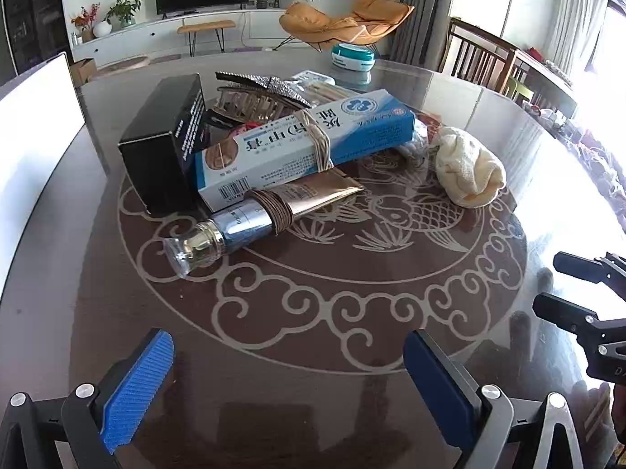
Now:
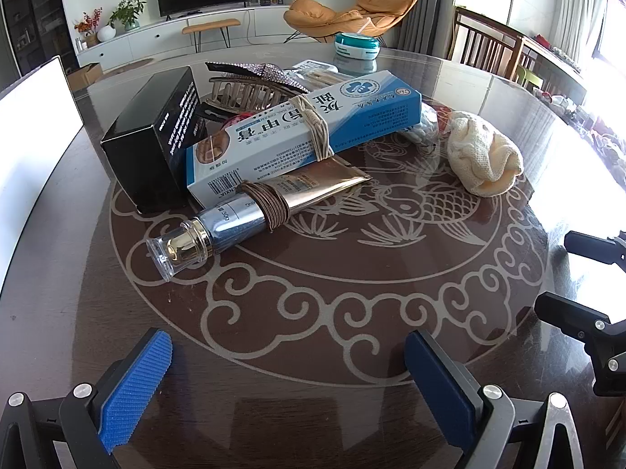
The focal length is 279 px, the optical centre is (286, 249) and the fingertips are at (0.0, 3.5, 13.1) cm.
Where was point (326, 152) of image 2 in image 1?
[326, 164]
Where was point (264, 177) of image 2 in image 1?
[269, 184]
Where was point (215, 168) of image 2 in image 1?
[225, 174]
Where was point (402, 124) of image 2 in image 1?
[396, 141]
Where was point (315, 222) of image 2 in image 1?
[314, 228]
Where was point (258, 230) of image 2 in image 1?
[265, 234]
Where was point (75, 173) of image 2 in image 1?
[78, 170]
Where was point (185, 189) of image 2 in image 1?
[195, 193]
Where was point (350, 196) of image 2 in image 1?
[345, 204]
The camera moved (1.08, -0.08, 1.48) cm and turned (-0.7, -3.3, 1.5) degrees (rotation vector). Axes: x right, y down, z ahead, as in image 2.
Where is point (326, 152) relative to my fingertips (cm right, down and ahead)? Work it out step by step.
Same point in image 1: (326, 164)
Lens distortion: small
Corrected for the turn = (326, 164) rotated by (0.7, 3.3, -1.5) degrees = (340, 158)
Disparity in x = 340 - 326 = 14 px
Pixels from centre = 340 - 286 = 54 px
Depth = (focal length · move right - pixels from centre · move ahead) / disparity = (279 · 1.08 - 54 · 1.48) / 14 = (301.32 - 79.92) / 14 = 221.4 / 14 = 15.8 cm
Right of the camera ≈ 2.4 cm
Down from the camera ≈ -5.8 cm
Offset = (right, down, depth) - fingertips = (2.4, -5.8, 15.8) - (0.0, 3.5, 13.1) = (2.4, -9.3, 2.7) cm
If I closed now, would that point be between the fingertips? no
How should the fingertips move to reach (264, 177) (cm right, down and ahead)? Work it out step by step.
Same point in image 1: (269, 184)
Lens distortion: small
Corrected for the turn = (269, 184) rotated by (0.7, 3.3, -1.5) degrees = (283, 181)
Disparity in x = 283 - 264 = 19 px
Pixels from centre = 283 - 286 = -3 px
Depth = (focal length · move right - pixels from centre · move ahead) / disparity = (279 · 1.08 - (-3) · 1.48) / 19 = (301.32 - (-4.44)) / 19 = 305.76 / 19 = 16.1 cm
Right of the camera = (x - centre x) · depth / focal length = (264 - 286) · 16.1 / 279 = -1.3 cm
Down from the camera = (y - centre y) · depth / focal length = (177 - 249) · 16.1 / 279 = -4.2 cm
Offset = (right, down, depth) - fingertips = (-1.3, -4.2, 16.1) - (0.0, 3.5, 13.1) = (-1.3, -7.7, 3.0) cm
If I closed now, would that point be between the fingertips? no
